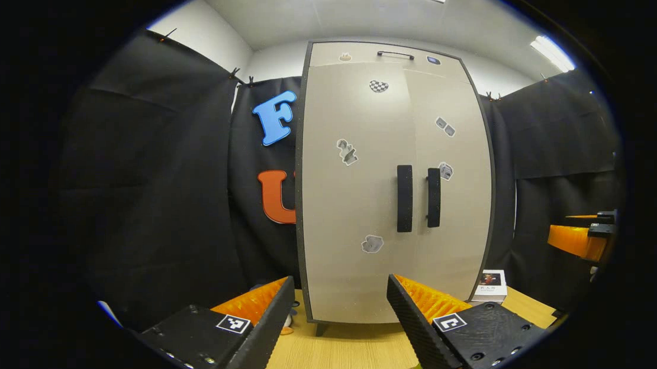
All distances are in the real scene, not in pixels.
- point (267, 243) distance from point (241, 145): 24.7 inches.
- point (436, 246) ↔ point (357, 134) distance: 13.2 inches.
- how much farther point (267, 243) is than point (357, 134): 22.3 inches.
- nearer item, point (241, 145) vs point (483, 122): Point (483, 122).
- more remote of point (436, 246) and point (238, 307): Point (436, 246).
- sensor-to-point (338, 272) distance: 14.6 inches.
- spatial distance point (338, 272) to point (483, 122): 22.6 inches.
